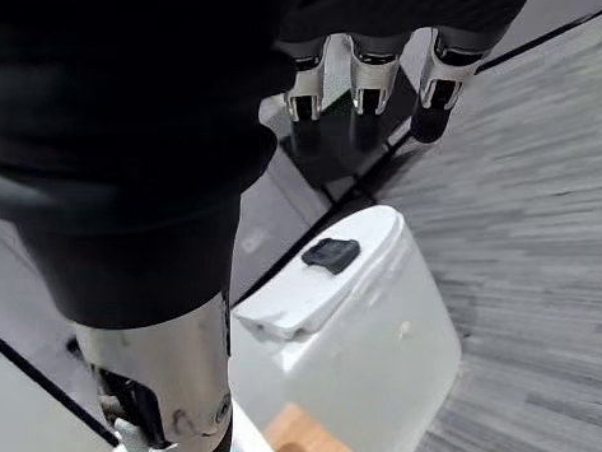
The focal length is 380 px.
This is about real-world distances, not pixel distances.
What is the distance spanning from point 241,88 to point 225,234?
0.026 metres

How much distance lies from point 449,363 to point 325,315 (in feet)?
1.472

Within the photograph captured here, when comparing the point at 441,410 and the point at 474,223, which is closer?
the point at 441,410

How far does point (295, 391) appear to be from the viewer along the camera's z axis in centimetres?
77.6

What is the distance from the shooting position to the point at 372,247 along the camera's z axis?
2.986 ft

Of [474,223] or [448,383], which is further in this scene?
[474,223]

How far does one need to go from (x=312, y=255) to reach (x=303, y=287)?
0.139 meters

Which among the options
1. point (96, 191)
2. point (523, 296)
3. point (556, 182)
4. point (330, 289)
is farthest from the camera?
point (556, 182)

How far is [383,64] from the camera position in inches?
6.46

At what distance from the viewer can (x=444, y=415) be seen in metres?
0.924

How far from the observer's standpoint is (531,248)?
1.171 metres

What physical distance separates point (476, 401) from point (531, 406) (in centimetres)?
12.1

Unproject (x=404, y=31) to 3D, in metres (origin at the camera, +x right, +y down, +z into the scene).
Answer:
(0.019, -0.036, 0.072)

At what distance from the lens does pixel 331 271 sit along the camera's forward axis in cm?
91.8

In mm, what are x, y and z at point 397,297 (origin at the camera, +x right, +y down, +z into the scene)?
(240, 177, 941)

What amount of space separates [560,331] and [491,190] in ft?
2.715

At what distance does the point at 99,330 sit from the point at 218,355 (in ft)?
0.093

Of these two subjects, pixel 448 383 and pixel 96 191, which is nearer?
pixel 96 191

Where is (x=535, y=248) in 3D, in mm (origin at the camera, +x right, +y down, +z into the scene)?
(722, 71, 1162)

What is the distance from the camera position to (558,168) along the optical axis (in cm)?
140.9

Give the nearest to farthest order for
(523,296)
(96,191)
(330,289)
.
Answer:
1. (96,191)
2. (330,289)
3. (523,296)

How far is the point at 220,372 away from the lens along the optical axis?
8.3cm

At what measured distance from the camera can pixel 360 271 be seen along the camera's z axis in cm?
87.2
